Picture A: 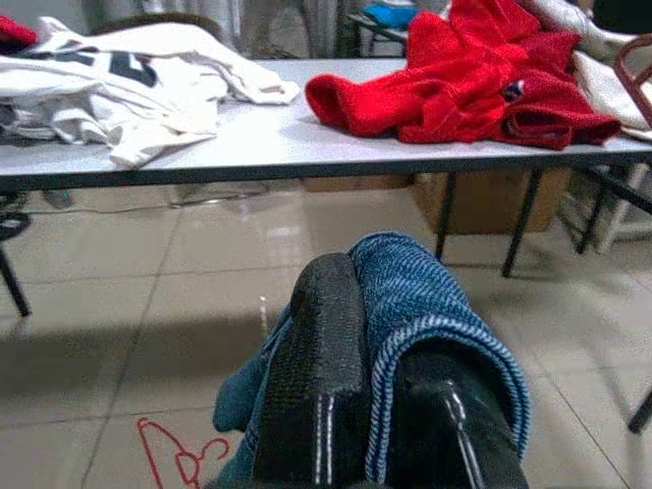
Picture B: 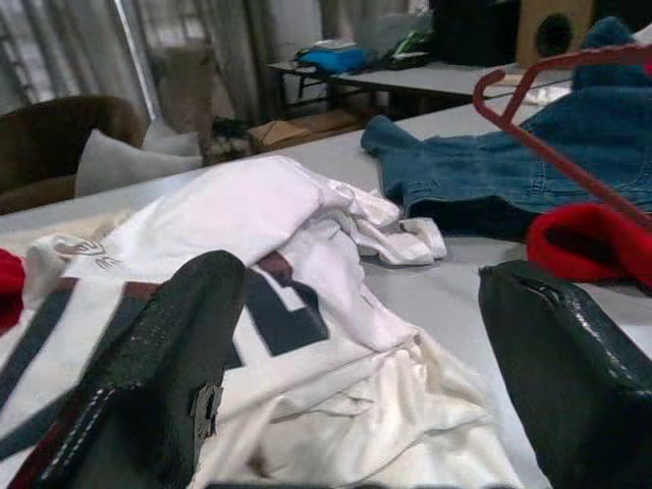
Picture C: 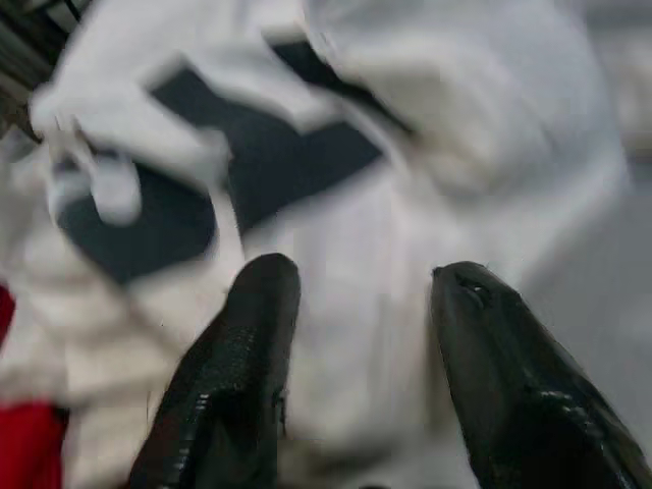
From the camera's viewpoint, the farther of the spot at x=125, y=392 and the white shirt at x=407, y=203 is the spot at x=125, y=392.
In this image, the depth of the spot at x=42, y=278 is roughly 17 cm.
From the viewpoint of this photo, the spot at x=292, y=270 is 10 cm away.
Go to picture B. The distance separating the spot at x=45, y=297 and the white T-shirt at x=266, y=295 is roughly 12 cm.
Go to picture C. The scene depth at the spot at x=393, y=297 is 11 cm.
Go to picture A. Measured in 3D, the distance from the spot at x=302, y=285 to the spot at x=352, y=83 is 48 cm.
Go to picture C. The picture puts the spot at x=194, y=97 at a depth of 15 cm.
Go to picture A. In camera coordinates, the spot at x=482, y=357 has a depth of 6 cm.
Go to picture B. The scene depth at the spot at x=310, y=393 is 20 cm.
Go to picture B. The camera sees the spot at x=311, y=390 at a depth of 20 cm.
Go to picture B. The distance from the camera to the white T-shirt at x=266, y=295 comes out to 23 cm.
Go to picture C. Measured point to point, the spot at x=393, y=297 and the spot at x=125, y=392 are 11 cm apart.
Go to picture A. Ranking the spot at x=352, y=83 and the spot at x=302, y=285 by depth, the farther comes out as the spot at x=352, y=83.
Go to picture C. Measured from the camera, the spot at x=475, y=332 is 8 cm away.
